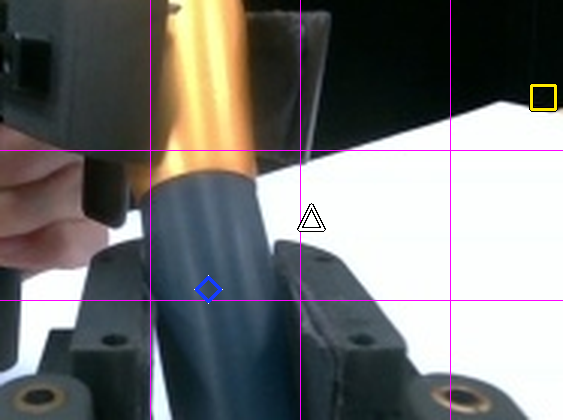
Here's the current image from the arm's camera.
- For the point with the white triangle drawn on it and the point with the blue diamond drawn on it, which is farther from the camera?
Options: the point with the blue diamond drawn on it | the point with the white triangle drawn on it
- the point with the white triangle drawn on it
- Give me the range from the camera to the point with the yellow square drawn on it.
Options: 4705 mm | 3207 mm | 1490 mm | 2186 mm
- 1490 mm
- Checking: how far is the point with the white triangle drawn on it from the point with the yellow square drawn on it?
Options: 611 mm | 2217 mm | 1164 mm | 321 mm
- 1164 mm
